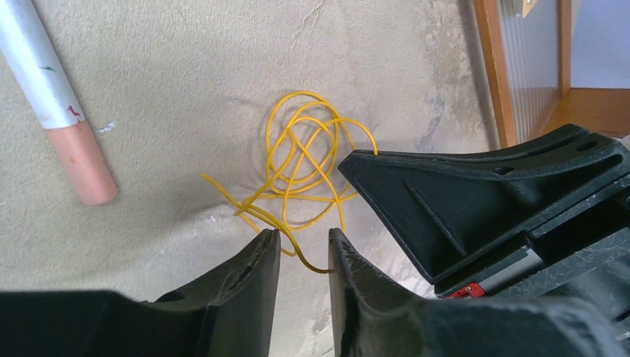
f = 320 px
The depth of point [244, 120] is 163mm.
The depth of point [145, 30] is 126mm.
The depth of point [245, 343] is 77mm.
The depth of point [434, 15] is 246mm.
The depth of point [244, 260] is 100mm.
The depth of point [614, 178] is 127mm.
